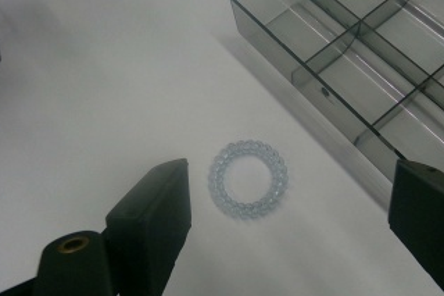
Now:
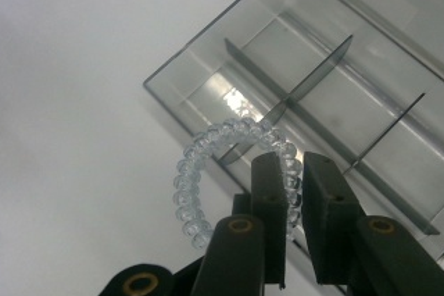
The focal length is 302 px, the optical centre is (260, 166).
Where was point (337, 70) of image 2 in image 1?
[403, 11]
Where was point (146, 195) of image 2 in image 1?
[214, 108]
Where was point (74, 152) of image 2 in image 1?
[148, 68]
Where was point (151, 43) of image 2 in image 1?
out of view
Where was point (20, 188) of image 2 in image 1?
[95, 97]
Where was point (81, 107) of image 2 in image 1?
[158, 32]
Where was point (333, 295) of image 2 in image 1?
hidden
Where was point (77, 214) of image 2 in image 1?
[146, 122]
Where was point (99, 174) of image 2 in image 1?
[170, 88]
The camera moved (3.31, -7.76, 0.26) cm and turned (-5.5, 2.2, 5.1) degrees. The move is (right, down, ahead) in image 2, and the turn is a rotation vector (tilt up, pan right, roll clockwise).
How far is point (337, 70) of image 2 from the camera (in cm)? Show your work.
Same point in image 1: (403, 11)
Lens distortion: small
With the camera's turn undone = (403, 11) rotated by (5.5, -2.2, -5.1) degrees = (381, -37)
Shift in y = -37 - 70 = -107 px
Pixels from centre = -37 - 166 = -203 px
Depth = (focal length · move down - pixels from centre · move ahead) / shift = (302 · (-7.76) - (-203) · 0.26) / (-107) = (-2343.52 - (-52.78)) / (-107) = -2290.74 / (-107) = 21.4 cm
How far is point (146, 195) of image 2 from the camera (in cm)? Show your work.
Same point in image 1: (214, 108)
Lens distortion: small
With the camera's turn undone = (214, 108) rotated by (5.5, -2.2, -5.1) degrees = (194, 82)
Shift in y = 82 - 195 = -113 px
Pixels from centre = 82 - 166 = -84 px
Depth = (focal length · move down - pixels from centre · move ahead) / shift = (302 · (-7.76) - (-84) · 0.26) / (-113) = (-2343.52 - (-21.84)) / (-113) = -2321.68 / (-113) = 20.5 cm
